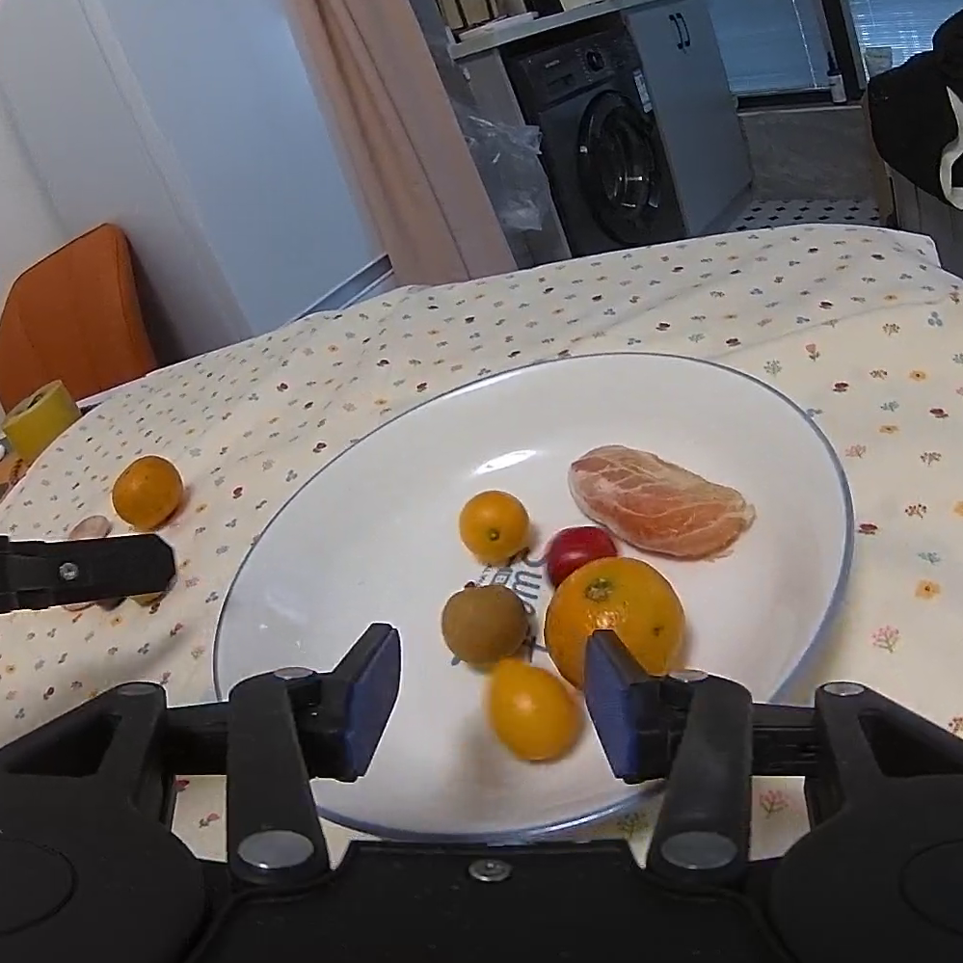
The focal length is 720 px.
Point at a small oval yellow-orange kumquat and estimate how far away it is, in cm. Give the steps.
Position in the image: (534, 709)
Edges: (485, 697), (582, 732)
Size in the image = sqrt((582 - 485)**2 + (732 - 697)**2) = 103 px
True size ~ 2.8 cm
Depth = focal length * true size / size in the image = 720 * 2.8 / 103 = 19.6 cm
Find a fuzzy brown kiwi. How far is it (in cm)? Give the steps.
Position in the image: (484, 626)
Edges: (485, 585), (485, 668)
Size in the image = 668 - 585 = 83 px
True size ~ 2.6 cm
Depth = focal length * true size / size in the image = 720 * 2.6 / 83 = 22.6 cm
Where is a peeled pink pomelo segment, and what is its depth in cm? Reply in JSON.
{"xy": [662, 504], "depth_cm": 22.7}
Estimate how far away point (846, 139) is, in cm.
215.9
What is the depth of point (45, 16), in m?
0.865
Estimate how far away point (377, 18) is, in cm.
111.3
